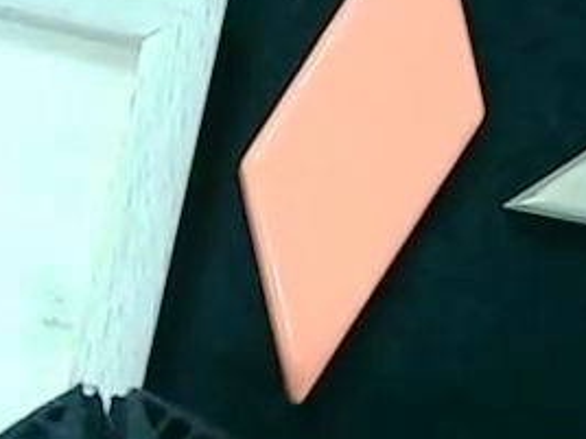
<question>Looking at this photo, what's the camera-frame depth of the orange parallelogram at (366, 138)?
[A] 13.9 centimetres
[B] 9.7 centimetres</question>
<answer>A</answer>
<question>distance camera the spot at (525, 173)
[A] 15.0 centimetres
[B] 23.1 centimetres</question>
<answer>A</answer>
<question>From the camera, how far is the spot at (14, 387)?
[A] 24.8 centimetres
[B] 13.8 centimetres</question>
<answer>B</answer>
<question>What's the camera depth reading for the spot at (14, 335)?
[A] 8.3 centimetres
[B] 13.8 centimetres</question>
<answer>B</answer>
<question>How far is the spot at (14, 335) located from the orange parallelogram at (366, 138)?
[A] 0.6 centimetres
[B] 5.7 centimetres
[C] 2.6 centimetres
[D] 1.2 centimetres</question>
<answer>B</answer>
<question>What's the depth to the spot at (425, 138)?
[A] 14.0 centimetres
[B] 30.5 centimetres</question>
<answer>A</answer>
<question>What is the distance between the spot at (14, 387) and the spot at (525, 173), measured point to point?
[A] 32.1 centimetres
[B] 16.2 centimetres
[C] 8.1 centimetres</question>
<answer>C</answer>
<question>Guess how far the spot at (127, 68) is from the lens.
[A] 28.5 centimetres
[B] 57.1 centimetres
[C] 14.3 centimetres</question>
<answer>C</answer>
